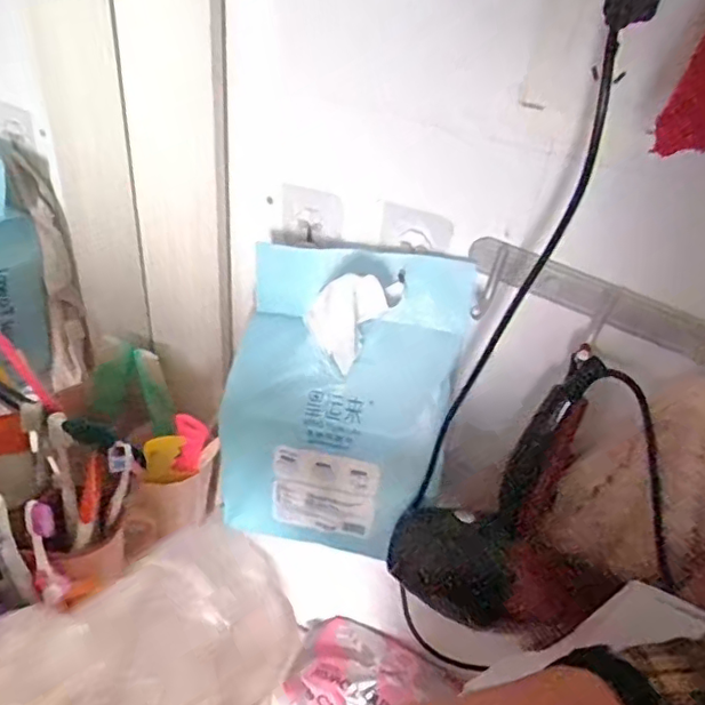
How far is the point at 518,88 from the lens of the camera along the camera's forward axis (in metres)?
0.403

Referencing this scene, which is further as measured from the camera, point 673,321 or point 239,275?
point 239,275

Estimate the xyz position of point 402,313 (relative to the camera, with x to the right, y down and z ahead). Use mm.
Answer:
(40, -31, 515)

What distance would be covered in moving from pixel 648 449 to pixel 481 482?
0.127 meters

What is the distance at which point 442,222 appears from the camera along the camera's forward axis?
0.484 meters

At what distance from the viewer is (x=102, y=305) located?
0.681 m

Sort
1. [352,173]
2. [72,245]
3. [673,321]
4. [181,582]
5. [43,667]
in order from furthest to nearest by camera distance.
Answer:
[72,245], [352,173], [673,321], [181,582], [43,667]

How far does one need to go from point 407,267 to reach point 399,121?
10.6cm

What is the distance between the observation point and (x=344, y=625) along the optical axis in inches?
32.01

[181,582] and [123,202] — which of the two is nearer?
[181,582]

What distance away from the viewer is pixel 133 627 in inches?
11.82

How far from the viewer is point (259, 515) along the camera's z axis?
57.3 cm

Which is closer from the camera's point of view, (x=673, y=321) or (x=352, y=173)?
(x=673, y=321)

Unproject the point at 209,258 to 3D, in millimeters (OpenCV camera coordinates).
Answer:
(-128, -84, 580)

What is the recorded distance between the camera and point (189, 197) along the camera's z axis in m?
0.552

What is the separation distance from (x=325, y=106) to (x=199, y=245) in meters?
0.171

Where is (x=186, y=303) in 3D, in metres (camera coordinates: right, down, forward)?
(-0.159, -0.047, 0.625)

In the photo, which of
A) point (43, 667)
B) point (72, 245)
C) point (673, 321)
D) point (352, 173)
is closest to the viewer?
point (43, 667)

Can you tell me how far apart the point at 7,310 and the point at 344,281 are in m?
0.399

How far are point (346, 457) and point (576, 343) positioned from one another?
19.5cm

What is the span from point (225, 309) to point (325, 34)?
263mm

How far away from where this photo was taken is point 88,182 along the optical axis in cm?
60.2

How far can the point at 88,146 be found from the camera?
57.9cm
